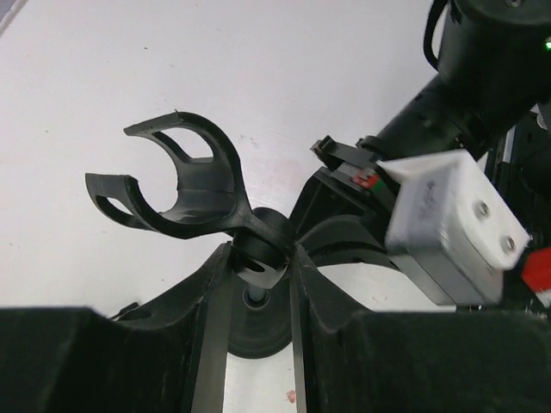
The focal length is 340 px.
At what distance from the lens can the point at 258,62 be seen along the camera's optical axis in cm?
48.8

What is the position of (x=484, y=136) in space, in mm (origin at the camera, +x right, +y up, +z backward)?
(119, 43, -192)

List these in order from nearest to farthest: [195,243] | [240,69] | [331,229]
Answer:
[331,229]
[195,243]
[240,69]

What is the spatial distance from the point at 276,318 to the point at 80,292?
230mm

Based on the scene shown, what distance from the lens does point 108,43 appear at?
1.577 feet

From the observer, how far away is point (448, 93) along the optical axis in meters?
0.192

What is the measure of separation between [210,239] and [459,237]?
1.094ft

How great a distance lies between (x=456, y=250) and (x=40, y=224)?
456 mm

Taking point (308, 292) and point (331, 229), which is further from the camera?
point (331, 229)

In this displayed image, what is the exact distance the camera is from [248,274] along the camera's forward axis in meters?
0.136

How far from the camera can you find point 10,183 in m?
0.418

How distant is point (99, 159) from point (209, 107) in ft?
0.522

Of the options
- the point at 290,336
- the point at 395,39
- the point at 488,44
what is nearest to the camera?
the point at 488,44

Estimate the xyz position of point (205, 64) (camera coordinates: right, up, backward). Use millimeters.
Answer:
(-104, 211, -482)

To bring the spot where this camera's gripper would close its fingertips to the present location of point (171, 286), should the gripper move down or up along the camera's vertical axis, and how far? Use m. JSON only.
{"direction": "down", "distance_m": 0.071}

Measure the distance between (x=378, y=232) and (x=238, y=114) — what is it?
0.341 metres

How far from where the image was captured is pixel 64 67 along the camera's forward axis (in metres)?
0.466

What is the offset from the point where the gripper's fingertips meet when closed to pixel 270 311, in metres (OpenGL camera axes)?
(-0.002, -0.096, -0.231)

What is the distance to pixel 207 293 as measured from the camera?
8.9cm

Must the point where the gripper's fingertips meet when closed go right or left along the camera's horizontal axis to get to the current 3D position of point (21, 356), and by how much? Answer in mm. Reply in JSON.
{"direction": "left", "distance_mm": 18}

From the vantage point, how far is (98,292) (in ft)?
1.280

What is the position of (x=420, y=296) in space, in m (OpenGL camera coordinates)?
(0.177, -0.106, -0.415)

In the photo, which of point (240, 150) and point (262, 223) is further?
point (240, 150)

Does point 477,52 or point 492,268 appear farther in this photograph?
point 477,52

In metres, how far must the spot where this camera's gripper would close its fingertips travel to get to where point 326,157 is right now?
0.112

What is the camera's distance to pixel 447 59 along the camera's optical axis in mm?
169

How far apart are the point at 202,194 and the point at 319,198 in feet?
0.420
